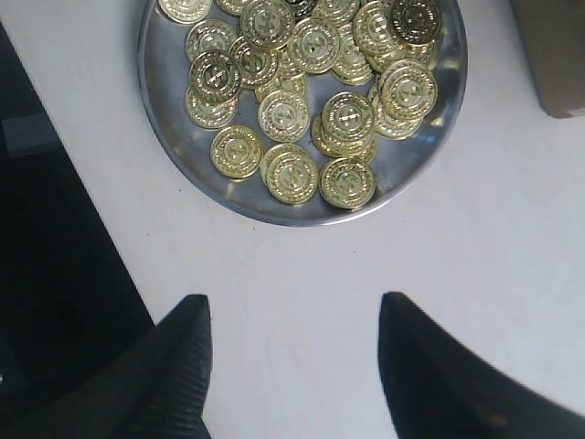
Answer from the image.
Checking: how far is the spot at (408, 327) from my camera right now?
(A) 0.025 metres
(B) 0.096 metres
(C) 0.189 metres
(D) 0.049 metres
B

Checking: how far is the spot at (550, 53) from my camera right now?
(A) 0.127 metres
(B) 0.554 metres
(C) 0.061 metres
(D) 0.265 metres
D

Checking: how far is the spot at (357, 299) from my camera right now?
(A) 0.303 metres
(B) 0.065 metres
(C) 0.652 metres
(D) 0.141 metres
A

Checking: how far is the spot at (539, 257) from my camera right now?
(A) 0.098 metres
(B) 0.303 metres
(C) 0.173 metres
B

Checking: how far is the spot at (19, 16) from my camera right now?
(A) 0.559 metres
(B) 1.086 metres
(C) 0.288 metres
C

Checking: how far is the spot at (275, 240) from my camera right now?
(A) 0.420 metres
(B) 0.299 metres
B

